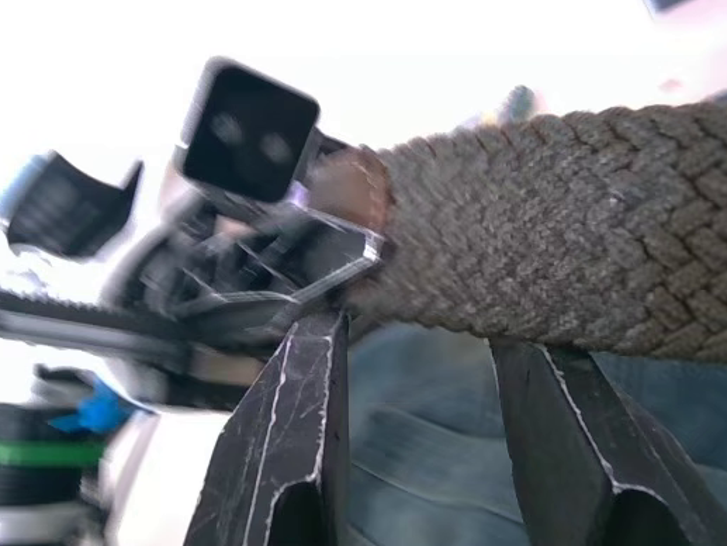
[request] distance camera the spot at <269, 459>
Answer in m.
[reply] That's 0.061 metres.
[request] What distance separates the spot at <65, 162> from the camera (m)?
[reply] That's 0.207 metres.
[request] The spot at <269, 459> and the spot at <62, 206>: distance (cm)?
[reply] ~18.1 centimetres
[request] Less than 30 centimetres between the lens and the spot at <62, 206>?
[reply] Yes
